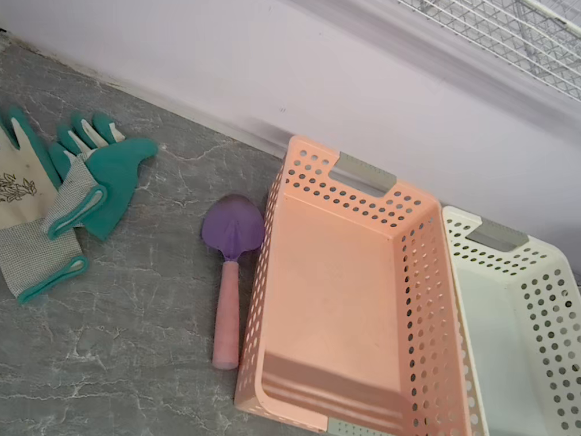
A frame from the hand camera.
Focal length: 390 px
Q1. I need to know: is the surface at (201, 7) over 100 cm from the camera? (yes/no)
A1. no

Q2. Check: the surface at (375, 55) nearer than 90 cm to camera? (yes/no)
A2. yes

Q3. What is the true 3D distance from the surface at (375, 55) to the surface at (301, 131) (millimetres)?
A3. 133

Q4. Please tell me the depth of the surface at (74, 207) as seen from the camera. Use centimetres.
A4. 34.6

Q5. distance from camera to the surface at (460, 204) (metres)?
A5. 0.661

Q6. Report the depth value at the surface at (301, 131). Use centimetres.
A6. 57.9

